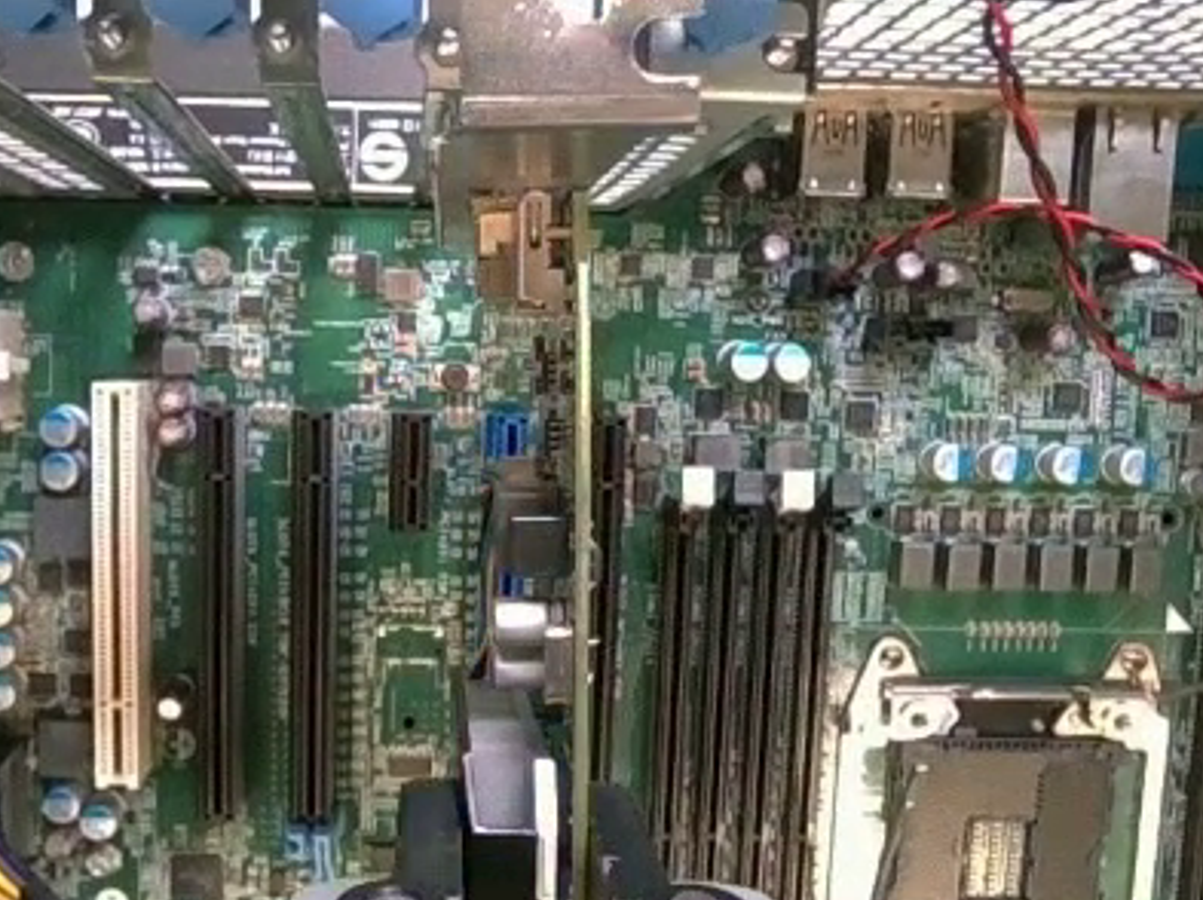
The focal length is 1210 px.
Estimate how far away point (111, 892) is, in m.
0.271
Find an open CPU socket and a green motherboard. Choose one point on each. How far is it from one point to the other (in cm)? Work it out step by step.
Open CPU socket: pixel (1008, 846), depth ~ 27.4 cm
Green motherboard: pixel (883, 399), depth ~ 26.2 cm
Gap in the image plane ~ 10.7 cm
Depth gap = 27.4 - 26.2 = 1.2 cm
Straight-line distance = sqrt(gap in the image plane**2 + depth gap**2) = sqrt(10.7**2 + 1.2**2) = 10.8 cm
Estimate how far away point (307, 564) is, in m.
0.256
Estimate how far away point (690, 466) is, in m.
0.262
